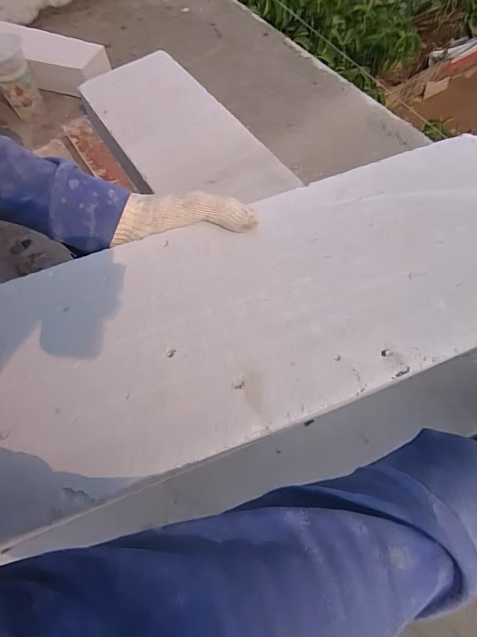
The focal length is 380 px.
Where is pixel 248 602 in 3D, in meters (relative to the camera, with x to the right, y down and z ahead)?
(0.003, 0.131, 0.199)

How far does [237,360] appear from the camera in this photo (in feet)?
1.03

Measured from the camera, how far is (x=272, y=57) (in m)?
0.82

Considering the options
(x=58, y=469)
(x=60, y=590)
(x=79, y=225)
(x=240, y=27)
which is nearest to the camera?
(x=60, y=590)

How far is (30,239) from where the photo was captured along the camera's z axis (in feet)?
2.05

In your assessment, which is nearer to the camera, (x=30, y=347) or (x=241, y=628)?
(x=241, y=628)

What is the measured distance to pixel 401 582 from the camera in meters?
0.22

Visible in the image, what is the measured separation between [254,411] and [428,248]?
0.720ft

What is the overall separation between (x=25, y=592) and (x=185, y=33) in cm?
106.1

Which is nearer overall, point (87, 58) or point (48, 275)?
point (48, 275)

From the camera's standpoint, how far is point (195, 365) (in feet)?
1.02

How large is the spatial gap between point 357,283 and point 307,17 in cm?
257.8

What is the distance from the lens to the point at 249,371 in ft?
1.02

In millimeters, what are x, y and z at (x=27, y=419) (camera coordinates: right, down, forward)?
(-164, 76, 290)

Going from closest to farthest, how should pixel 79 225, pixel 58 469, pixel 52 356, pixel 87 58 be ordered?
pixel 58 469 < pixel 52 356 < pixel 79 225 < pixel 87 58

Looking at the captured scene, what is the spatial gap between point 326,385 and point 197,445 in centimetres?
10.8

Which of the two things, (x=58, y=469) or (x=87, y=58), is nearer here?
(x=58, y=469)

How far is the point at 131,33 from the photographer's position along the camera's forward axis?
0.85 metres

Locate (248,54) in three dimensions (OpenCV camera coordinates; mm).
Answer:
(21, -629, 829)

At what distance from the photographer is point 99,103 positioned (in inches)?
25.27

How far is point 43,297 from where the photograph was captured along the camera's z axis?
32.6cm

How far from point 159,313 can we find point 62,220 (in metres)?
0.14

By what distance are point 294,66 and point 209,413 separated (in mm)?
833
